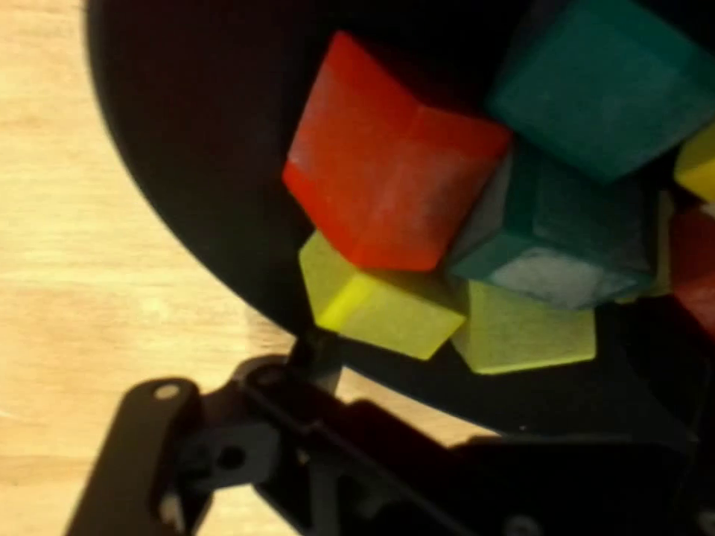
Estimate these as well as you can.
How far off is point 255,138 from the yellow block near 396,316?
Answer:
about 0.055 meters
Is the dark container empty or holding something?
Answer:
It is holding several items.
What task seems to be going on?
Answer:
The robot seems to be picking colored blocks from, or placing them into, a dark container.
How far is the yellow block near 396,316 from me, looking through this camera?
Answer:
about 0.130 meters
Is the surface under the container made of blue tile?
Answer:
No, the surface is light-colored and looks like wood.
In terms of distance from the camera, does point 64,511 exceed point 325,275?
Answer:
yep
